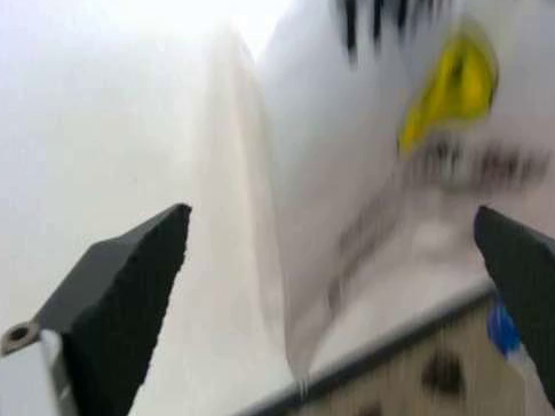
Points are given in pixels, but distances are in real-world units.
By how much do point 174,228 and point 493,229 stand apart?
0.322 ft

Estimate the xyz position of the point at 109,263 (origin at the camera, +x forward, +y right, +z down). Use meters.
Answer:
(0.090, -0.040, 0.010)

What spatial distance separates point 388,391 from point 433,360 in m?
0.081

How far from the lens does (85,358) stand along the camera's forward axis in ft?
0.247

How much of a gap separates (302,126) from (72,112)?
12.5cm

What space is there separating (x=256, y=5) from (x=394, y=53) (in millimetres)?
84

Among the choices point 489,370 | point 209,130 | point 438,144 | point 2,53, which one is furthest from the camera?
point 489,370

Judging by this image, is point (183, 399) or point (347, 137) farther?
point (183, 399)

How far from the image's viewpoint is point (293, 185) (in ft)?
0.712

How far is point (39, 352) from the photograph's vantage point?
0.071 m

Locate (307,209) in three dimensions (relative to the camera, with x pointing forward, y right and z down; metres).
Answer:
(0.233, 0.019, 0.001)

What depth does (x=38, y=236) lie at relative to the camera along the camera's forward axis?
9.35 inches

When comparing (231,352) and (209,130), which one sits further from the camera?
(231,352)

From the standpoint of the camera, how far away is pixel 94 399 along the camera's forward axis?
8.0cm

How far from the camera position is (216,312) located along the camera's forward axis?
0.340m

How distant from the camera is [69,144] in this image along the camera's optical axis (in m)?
0.215

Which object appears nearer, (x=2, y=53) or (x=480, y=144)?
(x=2, y=53)

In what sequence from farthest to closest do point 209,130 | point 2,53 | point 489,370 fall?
1. point 489,370
2. point 209,130
3. point 2,53

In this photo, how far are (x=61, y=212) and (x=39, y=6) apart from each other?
94 mm

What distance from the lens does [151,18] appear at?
0.647 ft

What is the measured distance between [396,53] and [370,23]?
3.0cm

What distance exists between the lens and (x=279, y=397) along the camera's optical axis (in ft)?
1.567

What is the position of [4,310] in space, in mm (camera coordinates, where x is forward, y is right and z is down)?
(256, -182, 52)
